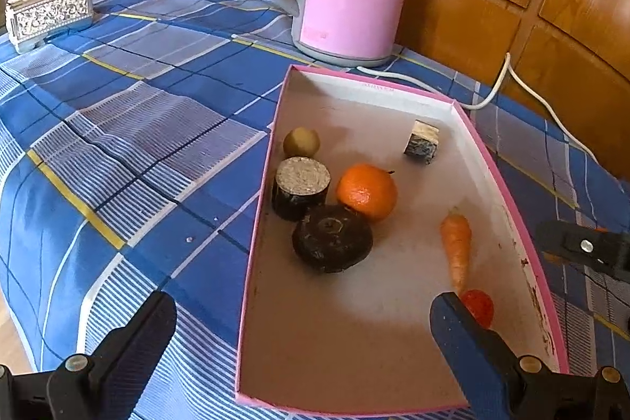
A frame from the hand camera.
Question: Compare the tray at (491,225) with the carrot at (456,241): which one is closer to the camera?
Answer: The carrot.

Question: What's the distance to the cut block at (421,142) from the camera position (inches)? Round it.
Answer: 10 inches.

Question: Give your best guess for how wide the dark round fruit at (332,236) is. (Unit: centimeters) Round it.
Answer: 4 centimeters.

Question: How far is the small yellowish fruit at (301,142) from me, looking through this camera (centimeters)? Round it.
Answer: 24 centimeters.

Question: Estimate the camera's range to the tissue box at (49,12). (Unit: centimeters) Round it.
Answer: 37 centimeters.

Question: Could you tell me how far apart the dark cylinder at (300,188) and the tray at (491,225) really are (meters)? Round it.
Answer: 0.16 meters.

